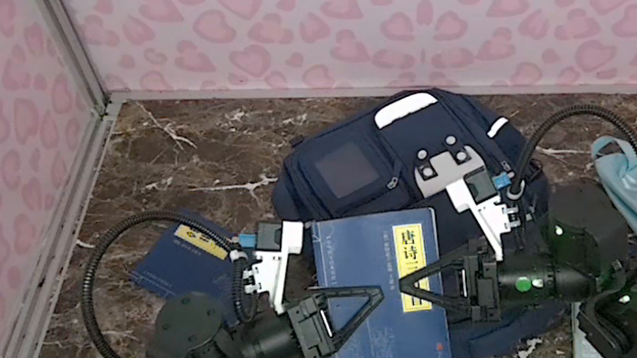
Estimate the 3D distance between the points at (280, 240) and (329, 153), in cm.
40.6
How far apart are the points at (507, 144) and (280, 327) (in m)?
0.562
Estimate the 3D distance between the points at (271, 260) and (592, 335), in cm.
31.7
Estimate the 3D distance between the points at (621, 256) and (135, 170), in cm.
80.7
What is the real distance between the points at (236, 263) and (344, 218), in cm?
11.8
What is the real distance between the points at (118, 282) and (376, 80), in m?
0.553
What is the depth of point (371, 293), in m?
0.704
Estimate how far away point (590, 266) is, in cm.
63.9
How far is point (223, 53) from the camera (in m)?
1.202
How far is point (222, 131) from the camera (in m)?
1.184
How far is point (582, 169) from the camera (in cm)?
111.9
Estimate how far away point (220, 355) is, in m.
0.607
